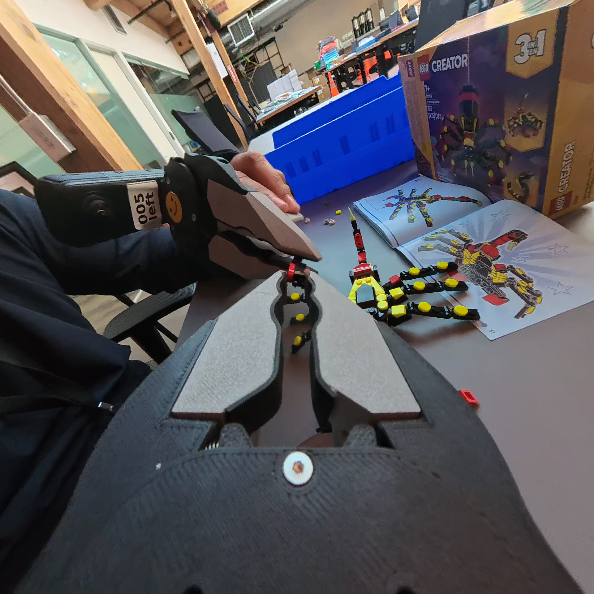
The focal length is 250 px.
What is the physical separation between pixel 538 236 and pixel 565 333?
0.299 feet

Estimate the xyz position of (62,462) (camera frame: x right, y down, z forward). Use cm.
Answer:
(-24.3, 17.1, 25.8)

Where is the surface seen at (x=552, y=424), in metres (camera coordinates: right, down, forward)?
(0.127, 0.063, 0.124)

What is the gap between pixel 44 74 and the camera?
748 mm

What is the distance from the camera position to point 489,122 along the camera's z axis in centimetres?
20.7

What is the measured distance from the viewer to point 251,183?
0.641 feet

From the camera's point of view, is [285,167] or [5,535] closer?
[5,535]

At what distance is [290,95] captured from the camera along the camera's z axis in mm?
2863

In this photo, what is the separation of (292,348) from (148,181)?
0.601 feet

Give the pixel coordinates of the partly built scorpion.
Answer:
[369,289]

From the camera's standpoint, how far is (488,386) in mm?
146

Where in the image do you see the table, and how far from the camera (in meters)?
(514, 385), 0.141 meters

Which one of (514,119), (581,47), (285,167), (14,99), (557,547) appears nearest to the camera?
(557,547)

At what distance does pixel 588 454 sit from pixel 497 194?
0.720 feet

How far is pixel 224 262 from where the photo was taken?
0.202 metres

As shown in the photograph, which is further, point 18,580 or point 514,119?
point 18,580

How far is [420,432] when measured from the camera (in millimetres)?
60

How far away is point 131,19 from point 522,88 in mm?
7358

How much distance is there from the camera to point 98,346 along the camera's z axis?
0.332m
